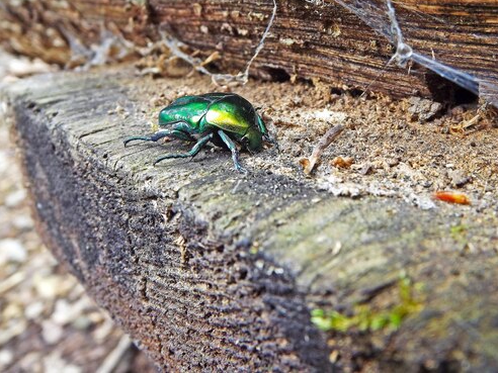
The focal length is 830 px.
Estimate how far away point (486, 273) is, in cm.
10.1
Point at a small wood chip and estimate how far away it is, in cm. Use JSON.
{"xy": [320, 149], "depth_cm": 12.9}
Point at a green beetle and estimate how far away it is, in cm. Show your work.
Position in the image: (212, 125)
Edge pixels: (125, 140), (264, 125)
Size in the image = sqrt((264 - 125)**2 + (140 - 125)**2) = 140 px
Physical size ~ 2.3 cm
Depth = focal length * physical size / size in the image = 830 * 2.3 / 140 = 13.6 cm
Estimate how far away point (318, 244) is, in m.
0.107
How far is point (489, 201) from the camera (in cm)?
11.5
